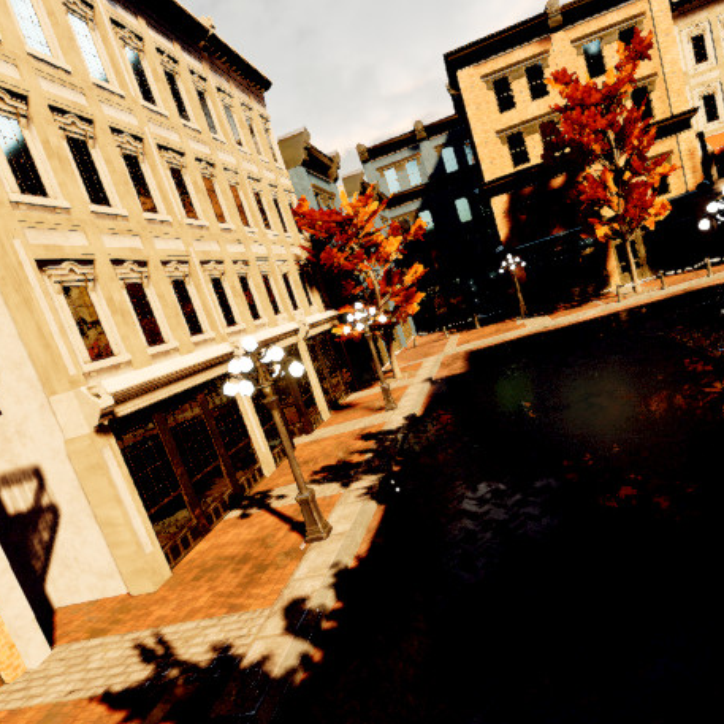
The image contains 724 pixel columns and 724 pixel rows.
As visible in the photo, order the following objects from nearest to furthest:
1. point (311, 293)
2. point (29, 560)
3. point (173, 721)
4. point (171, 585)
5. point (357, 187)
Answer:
1. point (173, 721)
2. point (171, 585)
3. point (29, 560)
4. point (311, 293)
5. point (357, 187)

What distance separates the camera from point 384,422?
1559 centimetres

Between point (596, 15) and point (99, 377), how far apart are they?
30.2 metres

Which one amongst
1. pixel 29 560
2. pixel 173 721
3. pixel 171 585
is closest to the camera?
pixel 173 721

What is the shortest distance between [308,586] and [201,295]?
8.44m

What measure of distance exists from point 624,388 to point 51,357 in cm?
1174

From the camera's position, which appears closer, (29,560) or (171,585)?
(171,585)

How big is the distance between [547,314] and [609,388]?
52.5 ft

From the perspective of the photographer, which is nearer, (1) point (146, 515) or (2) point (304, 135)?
(1) point (146, 515)

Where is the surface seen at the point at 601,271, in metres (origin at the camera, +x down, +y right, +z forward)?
(-5.23, 13.96, 28.72)

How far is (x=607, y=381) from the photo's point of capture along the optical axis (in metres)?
12.7

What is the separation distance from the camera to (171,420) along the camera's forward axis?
11.0 m

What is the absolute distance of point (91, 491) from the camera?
29.3ft

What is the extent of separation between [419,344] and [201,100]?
66.3 ft

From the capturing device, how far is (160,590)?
9.06m

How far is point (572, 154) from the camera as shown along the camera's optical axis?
82.8 ft

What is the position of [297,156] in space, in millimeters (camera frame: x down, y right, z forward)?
(-8839, -2714, 22444)

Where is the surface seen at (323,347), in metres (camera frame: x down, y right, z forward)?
(-0.56, -1.49, 20.97)

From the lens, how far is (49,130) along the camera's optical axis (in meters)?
10.0

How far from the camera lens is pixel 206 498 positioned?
1140cm

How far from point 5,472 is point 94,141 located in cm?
696

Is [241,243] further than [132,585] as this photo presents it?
Yes

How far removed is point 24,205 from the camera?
361 inches
